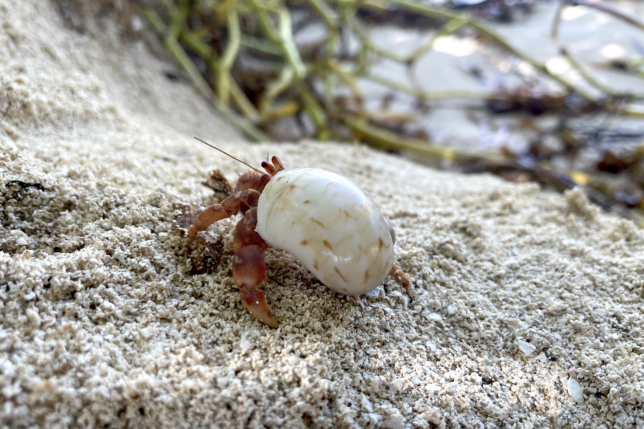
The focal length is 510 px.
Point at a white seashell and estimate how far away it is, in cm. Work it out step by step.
Location: (327, 228)
Edges: (269, 182), (387, 274)
Span in the image = √((387 − 269)² + (274 − 182)²) = 150 px
Physical span ≈ 2.1 cm
Distance = focal length × physical span ÷ span in the image = 510 × 2.1 ÷ 150 = 7.1 cm
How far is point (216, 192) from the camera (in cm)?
9.4
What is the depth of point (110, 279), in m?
0.072
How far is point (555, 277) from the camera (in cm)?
9.1
